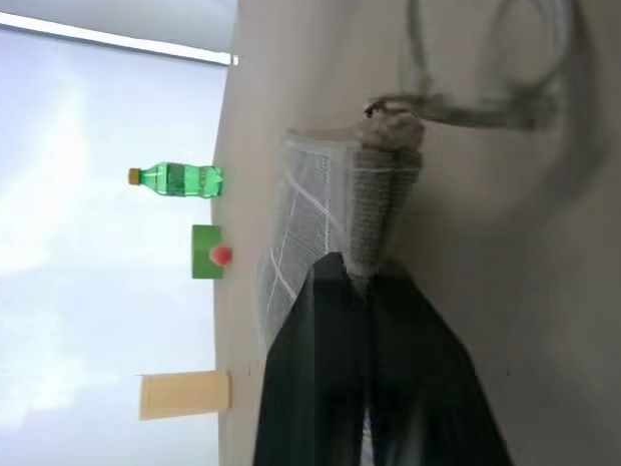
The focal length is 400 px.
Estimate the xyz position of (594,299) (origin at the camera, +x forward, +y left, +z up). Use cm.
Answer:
(7.5, -5.5, -1.3)

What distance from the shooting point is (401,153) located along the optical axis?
0.065 m

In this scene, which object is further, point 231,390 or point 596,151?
point 231,390

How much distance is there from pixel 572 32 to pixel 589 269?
0.047m

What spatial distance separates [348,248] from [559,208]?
4.6 centimetres

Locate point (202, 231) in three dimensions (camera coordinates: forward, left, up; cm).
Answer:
(72.0, 19.5, 0.2)

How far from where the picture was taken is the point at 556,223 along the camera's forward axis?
0.264 ft

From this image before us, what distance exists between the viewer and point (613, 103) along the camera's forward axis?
0.236 feet

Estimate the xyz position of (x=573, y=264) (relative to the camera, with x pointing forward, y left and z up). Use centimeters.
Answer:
(7.8, -5.3, -0.6)

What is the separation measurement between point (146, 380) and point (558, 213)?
0.595 meters

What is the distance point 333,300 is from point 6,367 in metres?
0.979

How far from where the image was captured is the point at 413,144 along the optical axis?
0.067 metres

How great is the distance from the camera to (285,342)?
6.6 cm

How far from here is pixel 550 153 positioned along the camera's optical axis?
81 millimetres

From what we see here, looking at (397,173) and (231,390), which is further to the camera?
(231,390)

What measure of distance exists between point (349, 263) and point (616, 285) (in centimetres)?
5.0

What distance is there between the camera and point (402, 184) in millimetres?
67

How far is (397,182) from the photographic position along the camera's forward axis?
0.067 metres

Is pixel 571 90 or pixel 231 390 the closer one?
pixel 571 90

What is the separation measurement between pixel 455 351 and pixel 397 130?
38 mm

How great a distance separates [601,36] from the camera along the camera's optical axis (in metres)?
0.073
